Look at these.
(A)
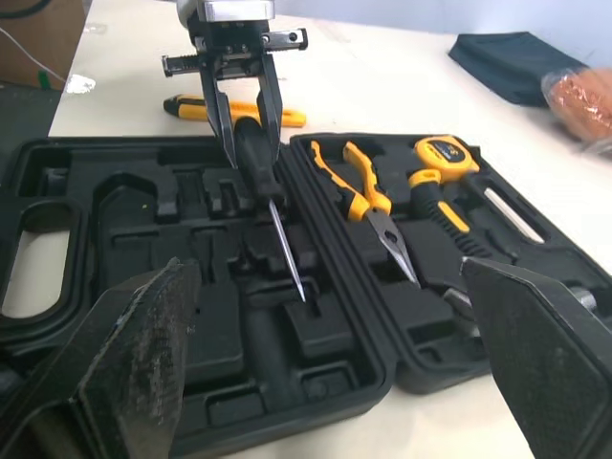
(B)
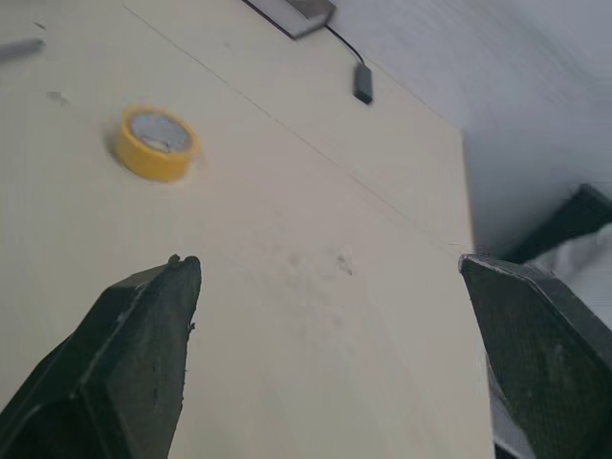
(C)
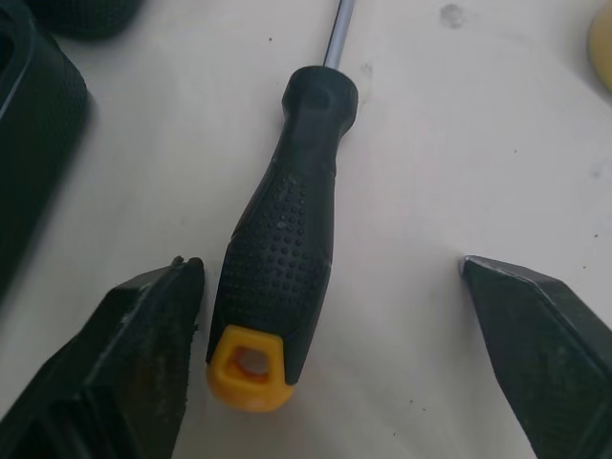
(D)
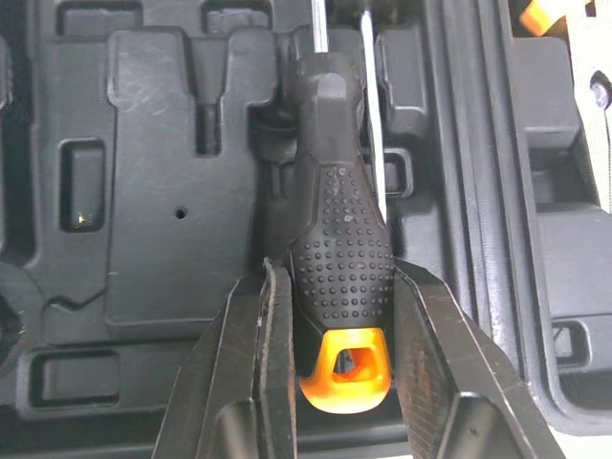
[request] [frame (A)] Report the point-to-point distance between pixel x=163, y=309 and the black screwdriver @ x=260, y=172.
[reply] 0.195 m
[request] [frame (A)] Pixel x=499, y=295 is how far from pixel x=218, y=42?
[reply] 0.251 m
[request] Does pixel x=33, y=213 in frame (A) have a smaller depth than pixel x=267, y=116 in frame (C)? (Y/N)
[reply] N
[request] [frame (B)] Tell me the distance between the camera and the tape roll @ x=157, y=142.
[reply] 0.221 m
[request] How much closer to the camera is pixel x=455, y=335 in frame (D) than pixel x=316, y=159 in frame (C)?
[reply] 0.026 m
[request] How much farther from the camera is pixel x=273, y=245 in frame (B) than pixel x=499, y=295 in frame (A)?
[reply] 0.161 m
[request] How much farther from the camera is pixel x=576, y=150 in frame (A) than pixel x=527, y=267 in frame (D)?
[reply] 0.387 m
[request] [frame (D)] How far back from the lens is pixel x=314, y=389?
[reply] 0.076 m
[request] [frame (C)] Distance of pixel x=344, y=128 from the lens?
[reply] 0.097 m
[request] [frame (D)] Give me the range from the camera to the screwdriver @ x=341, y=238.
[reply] 0.078 m
